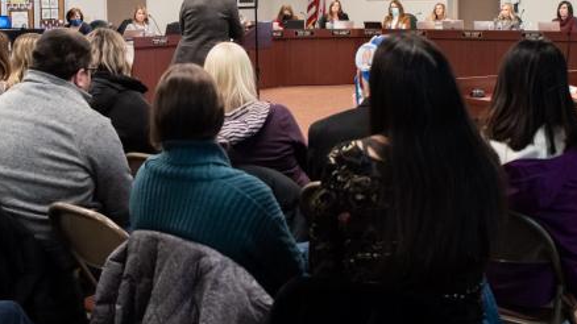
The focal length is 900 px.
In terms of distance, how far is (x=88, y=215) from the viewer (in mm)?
2426

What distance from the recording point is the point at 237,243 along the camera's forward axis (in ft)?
6.42

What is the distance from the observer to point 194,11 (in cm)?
662

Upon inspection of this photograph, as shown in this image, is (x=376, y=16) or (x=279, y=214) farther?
(x=376, y=16)

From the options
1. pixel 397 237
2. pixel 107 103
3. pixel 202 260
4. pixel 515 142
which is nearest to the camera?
pixel 397 237

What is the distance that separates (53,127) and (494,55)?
970 cm

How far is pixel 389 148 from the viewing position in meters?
1.64

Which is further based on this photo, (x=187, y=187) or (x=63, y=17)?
(x=63, y=17)

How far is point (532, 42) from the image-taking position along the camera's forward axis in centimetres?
301

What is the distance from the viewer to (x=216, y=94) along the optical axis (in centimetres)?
210

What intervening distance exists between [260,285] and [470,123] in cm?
60

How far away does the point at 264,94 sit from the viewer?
1305 cm

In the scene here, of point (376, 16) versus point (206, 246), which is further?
point (376, 16)

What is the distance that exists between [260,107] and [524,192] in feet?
3.45

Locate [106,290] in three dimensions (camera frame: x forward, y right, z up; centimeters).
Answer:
(208, -42, -30)

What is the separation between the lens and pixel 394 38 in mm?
1742

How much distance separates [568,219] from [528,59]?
0.52m

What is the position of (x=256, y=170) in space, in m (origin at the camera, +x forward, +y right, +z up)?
(3.19, -0.11, -0.03)

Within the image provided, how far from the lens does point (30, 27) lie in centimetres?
1328

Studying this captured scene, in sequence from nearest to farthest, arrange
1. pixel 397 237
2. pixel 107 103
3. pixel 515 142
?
pixel 397 237 < pixel 515 142 < pixel 107 103

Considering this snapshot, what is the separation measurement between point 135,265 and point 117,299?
0.33 ft

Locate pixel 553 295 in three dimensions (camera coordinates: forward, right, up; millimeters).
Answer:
(2717, 799, -401)

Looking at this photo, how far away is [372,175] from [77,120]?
1.42 metres
